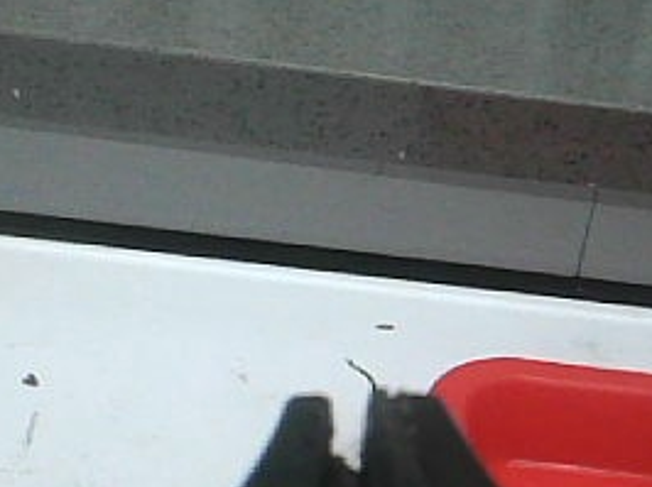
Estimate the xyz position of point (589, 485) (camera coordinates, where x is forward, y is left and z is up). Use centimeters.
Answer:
(42.3, -9.3, -8.5)

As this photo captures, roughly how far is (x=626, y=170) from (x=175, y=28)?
20.8 cm

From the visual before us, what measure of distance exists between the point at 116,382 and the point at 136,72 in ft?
0.45

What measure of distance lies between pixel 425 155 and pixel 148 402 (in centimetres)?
16.5

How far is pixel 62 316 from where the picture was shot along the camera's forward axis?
487 mm

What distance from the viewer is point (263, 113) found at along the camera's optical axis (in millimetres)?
515

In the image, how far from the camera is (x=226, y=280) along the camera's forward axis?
52.8 cm

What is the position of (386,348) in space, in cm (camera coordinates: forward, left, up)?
(49.2, -2.5, -4.3)

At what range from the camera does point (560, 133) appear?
20.10 inches

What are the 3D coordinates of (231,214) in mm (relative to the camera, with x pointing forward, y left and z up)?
(547, 43, 13)

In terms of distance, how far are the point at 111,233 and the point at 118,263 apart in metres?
0.03

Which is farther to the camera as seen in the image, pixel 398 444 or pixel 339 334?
pixel 339 334

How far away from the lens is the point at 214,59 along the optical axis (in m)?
0.51

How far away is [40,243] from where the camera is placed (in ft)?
1.78

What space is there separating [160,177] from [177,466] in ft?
0.55

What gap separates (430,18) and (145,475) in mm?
293

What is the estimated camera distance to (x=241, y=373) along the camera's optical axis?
46.5 centimetres

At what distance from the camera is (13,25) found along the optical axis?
51.2 centimetres

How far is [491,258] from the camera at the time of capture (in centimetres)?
55.1
